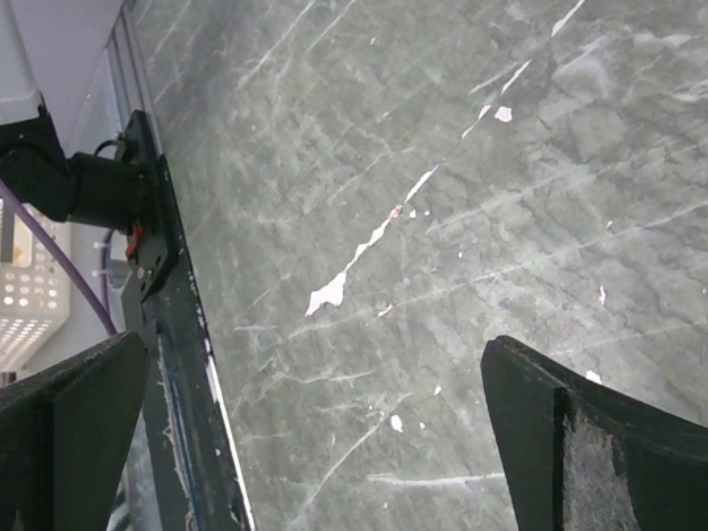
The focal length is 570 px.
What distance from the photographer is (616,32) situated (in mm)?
205

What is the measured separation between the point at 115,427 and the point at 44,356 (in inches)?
28.12

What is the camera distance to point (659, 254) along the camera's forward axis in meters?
0.184

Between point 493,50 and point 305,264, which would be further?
point 305,264

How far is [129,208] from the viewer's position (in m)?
0.499

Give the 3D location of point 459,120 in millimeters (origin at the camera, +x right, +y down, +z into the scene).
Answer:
(46, -64, 254)

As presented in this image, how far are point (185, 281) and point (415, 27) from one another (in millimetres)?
265

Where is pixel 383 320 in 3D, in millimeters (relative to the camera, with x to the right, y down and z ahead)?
(14, 27, 275)

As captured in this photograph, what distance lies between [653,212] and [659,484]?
139 mm

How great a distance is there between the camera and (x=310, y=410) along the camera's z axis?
30.7 cm

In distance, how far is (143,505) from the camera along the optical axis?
0.445 m

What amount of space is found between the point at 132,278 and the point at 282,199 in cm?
23.6

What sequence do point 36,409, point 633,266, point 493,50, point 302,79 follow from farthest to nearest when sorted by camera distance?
1. point 302,79
2. point 493,50
3. point 633,266
4. point 36,409

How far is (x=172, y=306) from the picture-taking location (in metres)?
0.456

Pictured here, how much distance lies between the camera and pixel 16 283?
0.634m

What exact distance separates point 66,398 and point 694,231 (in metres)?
0.177

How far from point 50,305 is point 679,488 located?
712 mm

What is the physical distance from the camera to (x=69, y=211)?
0.464 metres

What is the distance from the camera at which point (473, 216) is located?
24.2 centimetres

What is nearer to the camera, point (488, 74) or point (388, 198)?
point (488, 74)

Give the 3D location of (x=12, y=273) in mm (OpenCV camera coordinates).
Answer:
(-389, 9, 634)

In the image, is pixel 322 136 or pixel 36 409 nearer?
pixel 36 409

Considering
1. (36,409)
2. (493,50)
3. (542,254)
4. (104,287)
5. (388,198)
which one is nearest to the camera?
(36,409)
